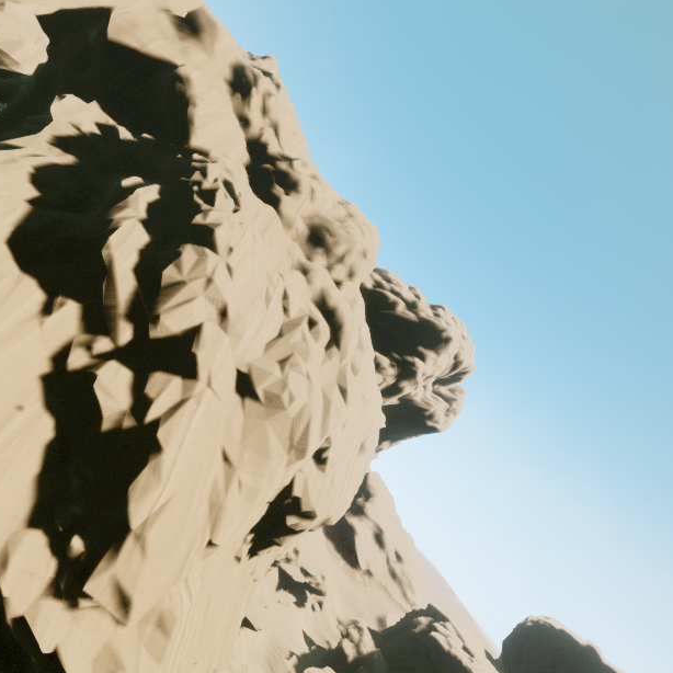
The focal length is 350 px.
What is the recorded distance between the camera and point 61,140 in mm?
16341

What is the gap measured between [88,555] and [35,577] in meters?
1.11

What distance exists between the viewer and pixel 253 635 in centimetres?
4472

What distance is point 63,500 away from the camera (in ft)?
33.4

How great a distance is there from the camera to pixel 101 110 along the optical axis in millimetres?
19255

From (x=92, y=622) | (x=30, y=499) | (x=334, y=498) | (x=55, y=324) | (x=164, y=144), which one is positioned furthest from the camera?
(x=164, y=144)

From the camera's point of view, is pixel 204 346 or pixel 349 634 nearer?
pixel 204 346

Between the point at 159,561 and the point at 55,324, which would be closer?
the point at 159,561

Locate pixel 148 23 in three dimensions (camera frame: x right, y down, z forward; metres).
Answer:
(-12.66, -21.11, 23.30)

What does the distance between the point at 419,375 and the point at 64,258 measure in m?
34.0

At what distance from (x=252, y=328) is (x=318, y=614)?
69946mm

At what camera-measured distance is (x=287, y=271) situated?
835 inches

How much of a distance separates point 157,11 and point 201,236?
20.9 metres

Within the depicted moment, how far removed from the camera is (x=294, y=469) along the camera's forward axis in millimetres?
15781

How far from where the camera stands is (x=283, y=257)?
22.1m

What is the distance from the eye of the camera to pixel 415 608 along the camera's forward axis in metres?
60.0

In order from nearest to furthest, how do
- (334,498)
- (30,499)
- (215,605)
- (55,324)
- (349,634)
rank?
(30,499)
(55,324)
(215,605)
(334,498)
(349,634)

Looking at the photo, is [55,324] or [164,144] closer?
[55,324]

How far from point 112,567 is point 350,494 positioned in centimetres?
1533

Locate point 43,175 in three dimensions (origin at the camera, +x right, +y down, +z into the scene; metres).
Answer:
(-11.87, -6.52, 14.11)

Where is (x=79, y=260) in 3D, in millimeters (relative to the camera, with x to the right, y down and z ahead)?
(-9875, -2940, 13443)

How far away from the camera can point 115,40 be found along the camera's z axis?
21.4 metres

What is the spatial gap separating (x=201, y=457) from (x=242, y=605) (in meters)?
11.5
